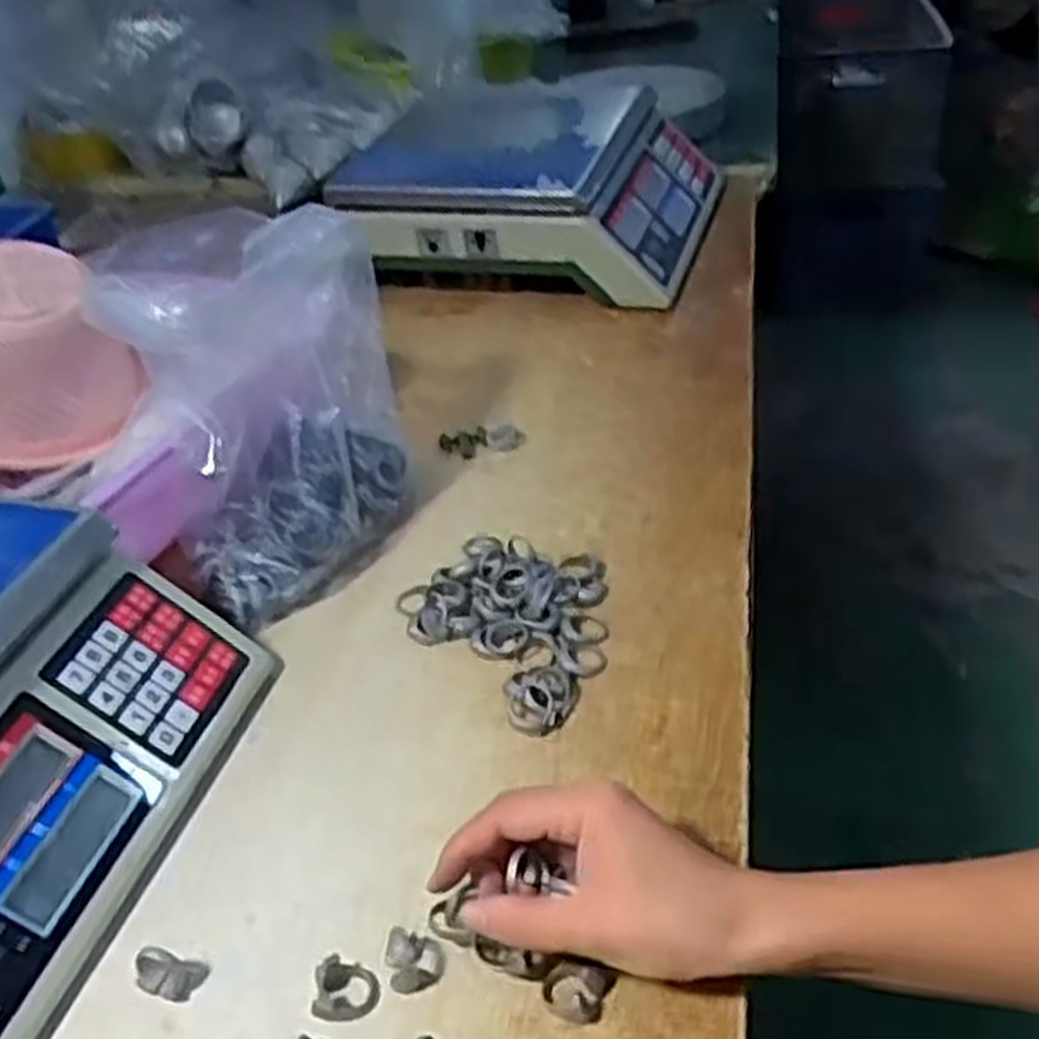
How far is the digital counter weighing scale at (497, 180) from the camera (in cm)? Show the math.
Edges: (338, 165), (708, 230)
Actual span ≈ 35.2 cm
Apparent span = √((708 − 338)² + (230 − 165)²) = 376 px
Focal length ≈ 1050 px
Distance = focal length × actual span ÷ apparent span = 1050 × 35.2 ÷ 376 = 98.3 cm
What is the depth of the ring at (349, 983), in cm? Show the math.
Edges: (315, 987), (380, 987)
Actual span ≈ 2.6 cm
Apparent span = 380 − 315 = 65 px
Distance = focal length × actual span ÷ apparent span = 1050 × 2.6 ÷ 65 = 42.0 cm
